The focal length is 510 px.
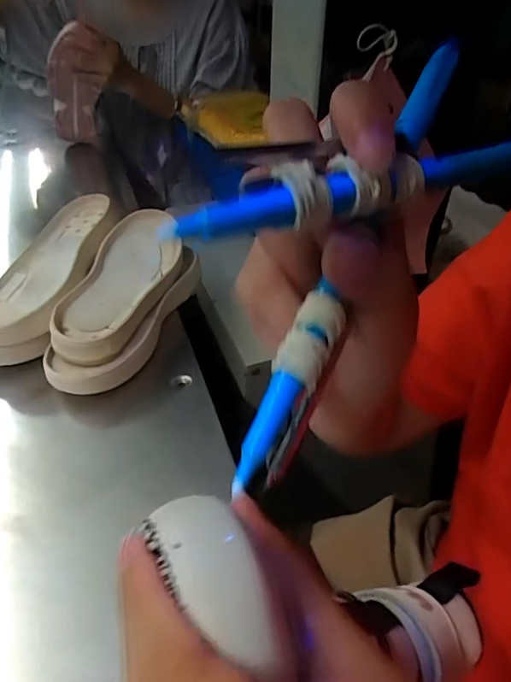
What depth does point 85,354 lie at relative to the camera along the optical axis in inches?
18.54

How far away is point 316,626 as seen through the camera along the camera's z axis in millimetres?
149

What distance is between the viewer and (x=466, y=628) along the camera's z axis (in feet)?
0.753

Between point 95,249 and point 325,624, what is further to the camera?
point 95,249

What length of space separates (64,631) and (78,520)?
7.9 cm

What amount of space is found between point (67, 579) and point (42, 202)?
82.2 centimetres

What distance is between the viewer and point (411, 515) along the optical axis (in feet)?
1.636

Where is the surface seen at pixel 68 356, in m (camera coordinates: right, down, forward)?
(-0.174, 0.015, 0.472)

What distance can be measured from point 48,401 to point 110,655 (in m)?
0.277

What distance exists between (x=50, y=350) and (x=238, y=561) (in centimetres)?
40.2

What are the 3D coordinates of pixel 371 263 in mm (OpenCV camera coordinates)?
(34, -23, 148)

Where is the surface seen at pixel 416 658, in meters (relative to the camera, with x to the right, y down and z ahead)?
(0.067, 0.131, 0.209)

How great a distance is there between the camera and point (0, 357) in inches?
19.25

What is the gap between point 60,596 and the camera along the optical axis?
1.124 ft

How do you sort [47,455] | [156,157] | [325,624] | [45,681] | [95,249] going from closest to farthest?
[325,624] < [45,681] < [47,455] < [95,249] < [156,157]

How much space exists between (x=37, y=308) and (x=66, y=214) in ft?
0.572

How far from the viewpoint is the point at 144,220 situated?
60.2 cm

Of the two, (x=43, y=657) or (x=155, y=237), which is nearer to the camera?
(x=43, y=657)

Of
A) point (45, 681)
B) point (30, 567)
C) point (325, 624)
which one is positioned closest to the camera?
point (325, 624)

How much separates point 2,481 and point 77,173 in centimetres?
69.0

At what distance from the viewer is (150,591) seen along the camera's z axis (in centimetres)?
12.7

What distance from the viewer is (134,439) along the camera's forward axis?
455 millimetres

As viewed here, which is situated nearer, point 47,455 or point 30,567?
point 30,567
